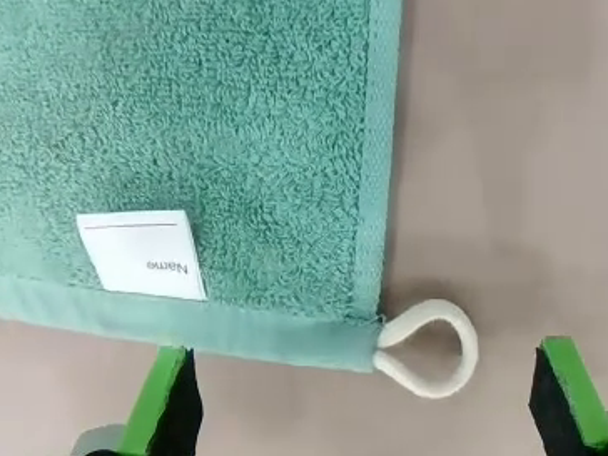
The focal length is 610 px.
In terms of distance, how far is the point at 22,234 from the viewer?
7.03 inches

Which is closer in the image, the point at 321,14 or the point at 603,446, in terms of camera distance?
the point at 603,446

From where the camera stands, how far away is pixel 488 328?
0.551 feet

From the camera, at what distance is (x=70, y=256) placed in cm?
17.8

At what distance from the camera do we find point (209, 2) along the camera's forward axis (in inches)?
5.67

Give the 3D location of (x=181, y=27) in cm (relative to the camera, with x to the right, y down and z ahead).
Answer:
(-3.2, -5.1, 14.8)

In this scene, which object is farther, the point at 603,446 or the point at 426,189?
the point at 426,189

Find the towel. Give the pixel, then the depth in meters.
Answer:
(122, 29), 0.150 meters

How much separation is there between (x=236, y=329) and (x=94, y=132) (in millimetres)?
70

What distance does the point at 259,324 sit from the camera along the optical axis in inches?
6.95

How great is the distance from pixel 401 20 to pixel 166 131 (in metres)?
0.068

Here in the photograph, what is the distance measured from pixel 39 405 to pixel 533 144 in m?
0.190

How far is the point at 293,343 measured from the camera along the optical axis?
0.177 metres

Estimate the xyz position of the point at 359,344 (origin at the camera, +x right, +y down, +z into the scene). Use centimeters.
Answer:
(1.6, 3.4, 17.3)

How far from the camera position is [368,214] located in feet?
0.522

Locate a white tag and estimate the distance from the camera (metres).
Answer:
(141, 254), 0.173 metres

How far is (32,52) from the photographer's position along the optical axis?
0.512 feet

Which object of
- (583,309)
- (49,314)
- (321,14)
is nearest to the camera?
(321,14)
